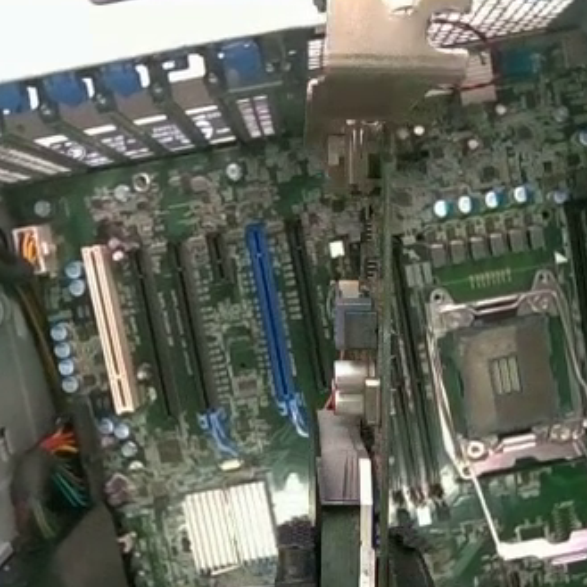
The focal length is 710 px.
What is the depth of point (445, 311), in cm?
36.7
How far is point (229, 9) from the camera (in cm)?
20.8
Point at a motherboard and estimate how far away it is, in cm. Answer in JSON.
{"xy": [197, 302], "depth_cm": 36.6}
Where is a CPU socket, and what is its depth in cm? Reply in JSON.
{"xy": [509, 386], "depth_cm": 37.1}
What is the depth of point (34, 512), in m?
0.304
